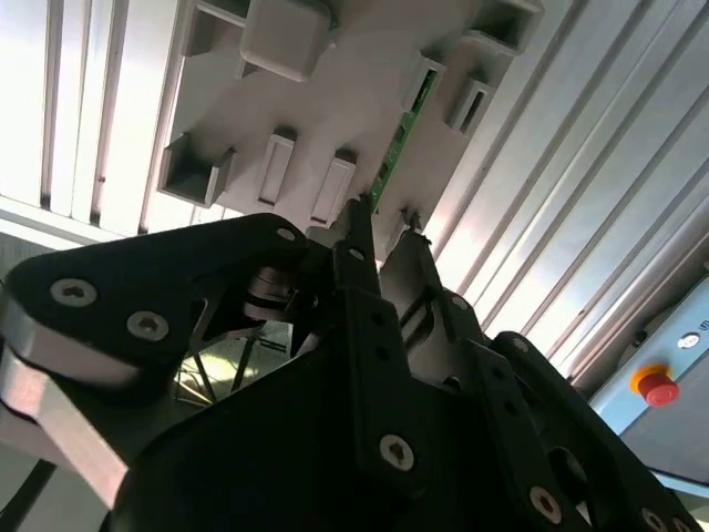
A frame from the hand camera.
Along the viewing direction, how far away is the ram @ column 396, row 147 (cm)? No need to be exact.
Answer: 31 centimeters
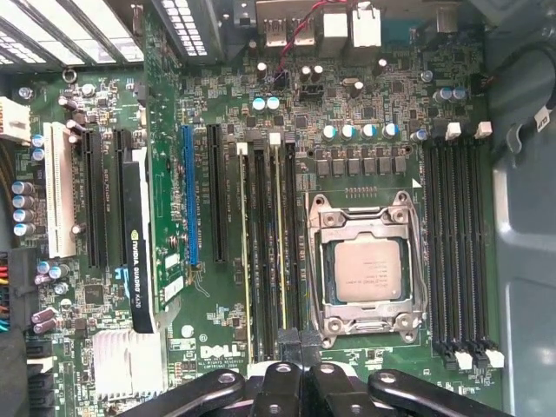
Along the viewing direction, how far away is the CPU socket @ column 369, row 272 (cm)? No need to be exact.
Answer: 22 centimeters
